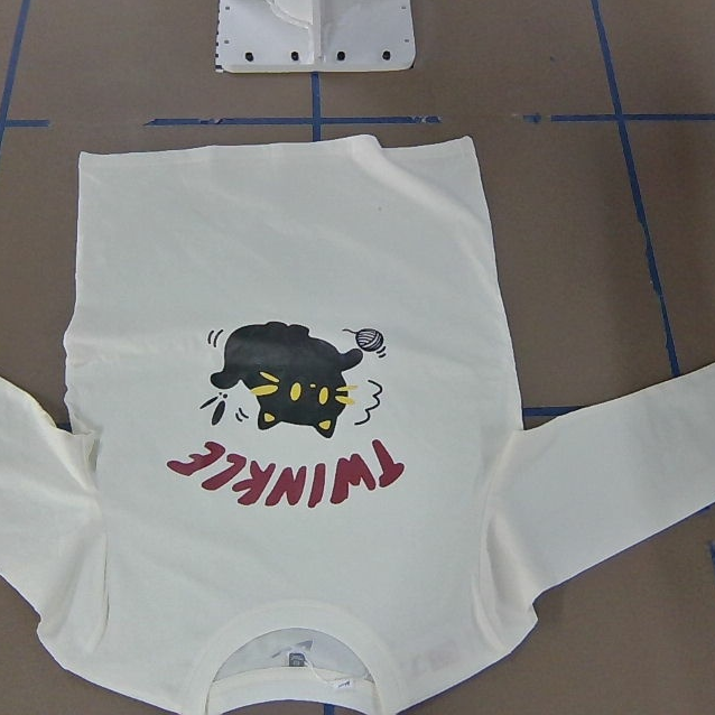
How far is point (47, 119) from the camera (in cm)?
97.7
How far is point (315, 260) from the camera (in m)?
0.915
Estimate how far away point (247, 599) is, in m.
0.752
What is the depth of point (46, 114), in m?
0.982
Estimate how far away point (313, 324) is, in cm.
87.0
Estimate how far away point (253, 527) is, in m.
0.780
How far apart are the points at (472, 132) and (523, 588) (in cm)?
56.6
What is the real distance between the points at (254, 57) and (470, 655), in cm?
76.3
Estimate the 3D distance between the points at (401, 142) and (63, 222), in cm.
42.7
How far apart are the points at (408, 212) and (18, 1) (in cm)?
62.3
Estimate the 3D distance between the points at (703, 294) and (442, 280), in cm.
31.3
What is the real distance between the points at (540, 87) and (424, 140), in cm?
18.2
